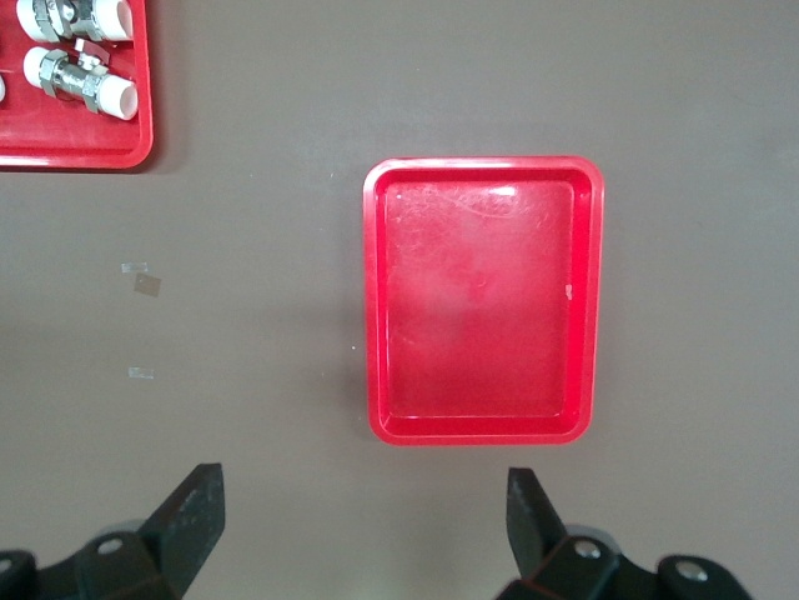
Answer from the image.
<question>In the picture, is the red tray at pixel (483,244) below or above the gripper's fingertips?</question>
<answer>Above.</answer>
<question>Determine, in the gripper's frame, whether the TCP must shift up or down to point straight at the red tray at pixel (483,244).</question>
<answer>Up.</answer>
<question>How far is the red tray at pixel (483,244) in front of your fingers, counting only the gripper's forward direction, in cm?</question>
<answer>Roughly 41.1 cm.</answer>
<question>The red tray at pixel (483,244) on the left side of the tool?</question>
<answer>Nope.</answer>
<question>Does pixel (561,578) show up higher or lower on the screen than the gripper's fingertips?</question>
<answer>Lower.</answer>
